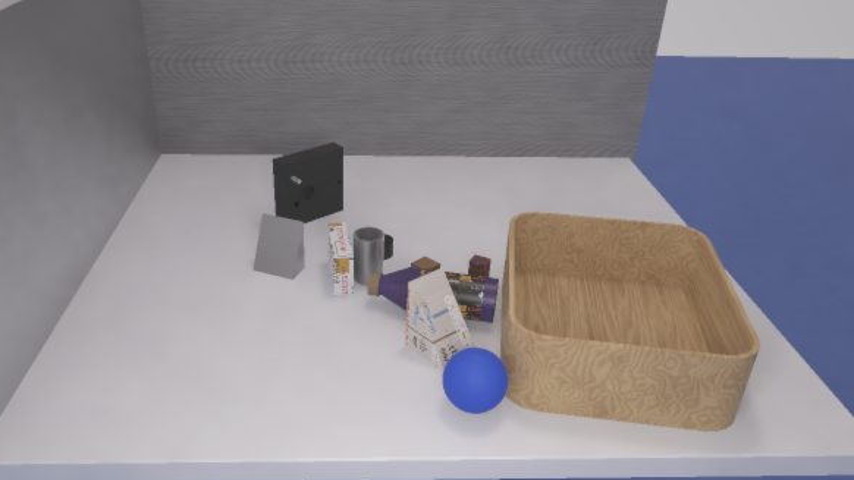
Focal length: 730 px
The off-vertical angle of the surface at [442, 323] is 38 deg.
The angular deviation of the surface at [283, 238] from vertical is 26 deg.
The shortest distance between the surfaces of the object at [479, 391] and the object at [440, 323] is 3.3 centimetres.
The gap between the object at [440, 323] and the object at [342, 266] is 12.2 centimetres.
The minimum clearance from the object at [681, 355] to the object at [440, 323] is 2.5 centimetres.
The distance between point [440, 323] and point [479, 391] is 12.3 centimetres.
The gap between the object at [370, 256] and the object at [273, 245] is 7.0 centimetres.
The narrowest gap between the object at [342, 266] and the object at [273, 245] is 3.3 centimetres.
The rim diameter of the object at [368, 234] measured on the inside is 3.5 centimetres.
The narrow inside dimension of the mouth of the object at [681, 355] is 23.3 centimetres.
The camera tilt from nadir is 62 deg.
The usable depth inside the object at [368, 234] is 6.3 centimetres.
